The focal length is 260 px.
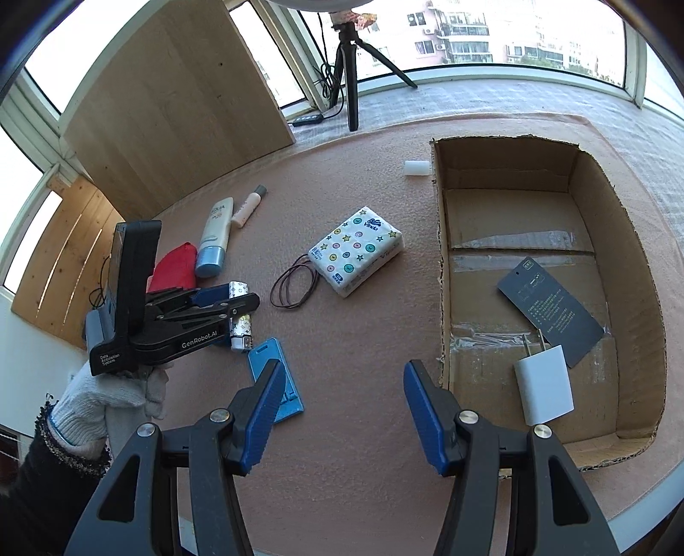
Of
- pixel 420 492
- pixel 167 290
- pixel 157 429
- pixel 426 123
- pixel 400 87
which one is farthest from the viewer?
pixel 400 87

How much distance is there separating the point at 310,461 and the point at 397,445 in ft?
0.243

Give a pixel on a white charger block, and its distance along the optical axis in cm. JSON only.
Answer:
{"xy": [545, 385], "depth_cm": 12.5}

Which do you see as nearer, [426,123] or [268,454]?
[268,454]

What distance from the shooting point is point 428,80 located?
38.5 centimetres

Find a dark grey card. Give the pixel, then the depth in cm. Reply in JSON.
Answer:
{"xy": [552, 308], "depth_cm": 16.3}

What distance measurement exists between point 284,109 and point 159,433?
2.073 ft

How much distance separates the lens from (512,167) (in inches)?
7.89

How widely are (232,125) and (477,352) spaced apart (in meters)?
0.509

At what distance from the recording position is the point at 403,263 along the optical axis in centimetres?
23.6

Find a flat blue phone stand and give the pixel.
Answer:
[264, 353]

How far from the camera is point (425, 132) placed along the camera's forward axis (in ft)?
1.017

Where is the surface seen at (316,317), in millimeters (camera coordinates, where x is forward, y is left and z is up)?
(244, 26, -19)

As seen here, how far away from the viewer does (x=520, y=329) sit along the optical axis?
6.69 inches

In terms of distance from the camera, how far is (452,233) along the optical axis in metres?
0.223

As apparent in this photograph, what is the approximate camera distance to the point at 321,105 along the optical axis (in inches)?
16.99

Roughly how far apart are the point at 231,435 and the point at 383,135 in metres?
0.400

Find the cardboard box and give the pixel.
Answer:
(633,274)

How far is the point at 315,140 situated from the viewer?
15.63 inches

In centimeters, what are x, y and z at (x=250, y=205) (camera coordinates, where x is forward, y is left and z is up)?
(34.5, 13.3, 13.1)

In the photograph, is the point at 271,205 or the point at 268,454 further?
the point at 271,205
